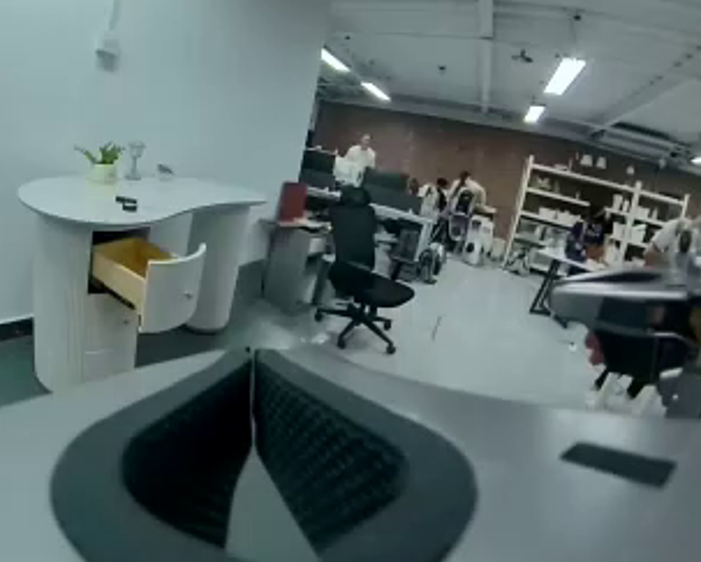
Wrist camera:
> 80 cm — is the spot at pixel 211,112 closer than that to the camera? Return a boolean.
false
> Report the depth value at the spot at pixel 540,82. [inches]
165.9 in from the camera.
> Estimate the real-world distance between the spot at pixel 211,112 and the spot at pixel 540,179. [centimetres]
I'd say 584.4 cm.
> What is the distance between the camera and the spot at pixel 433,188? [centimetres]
It's about 493.2 cm away.
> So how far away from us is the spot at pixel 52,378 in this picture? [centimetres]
The spot at pixel 52,378 sits about 102.2 cm away.
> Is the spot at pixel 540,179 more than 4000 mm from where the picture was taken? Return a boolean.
true
